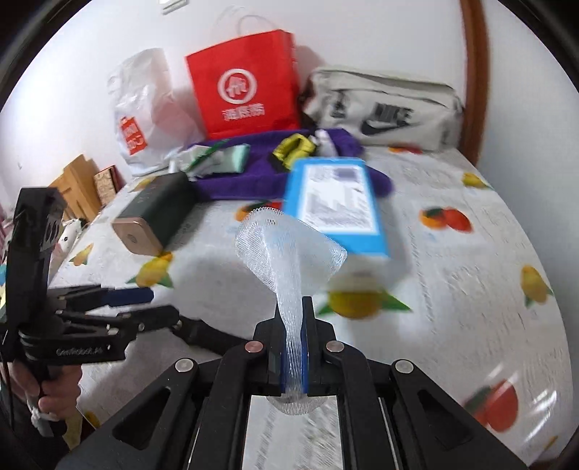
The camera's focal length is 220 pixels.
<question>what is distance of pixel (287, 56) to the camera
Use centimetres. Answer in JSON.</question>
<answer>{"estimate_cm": 33.7}</answer>
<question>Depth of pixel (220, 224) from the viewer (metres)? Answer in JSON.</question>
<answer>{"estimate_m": 0.293}</answer>
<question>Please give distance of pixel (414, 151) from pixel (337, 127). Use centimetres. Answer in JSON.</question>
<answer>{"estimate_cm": 17.6}</answer>
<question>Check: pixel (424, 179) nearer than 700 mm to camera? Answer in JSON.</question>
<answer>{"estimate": true}</answer>
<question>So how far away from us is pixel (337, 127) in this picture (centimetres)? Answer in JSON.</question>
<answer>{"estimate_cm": 41.6}</answer>
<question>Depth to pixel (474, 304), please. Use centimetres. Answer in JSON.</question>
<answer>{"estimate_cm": 16.2}</answer>
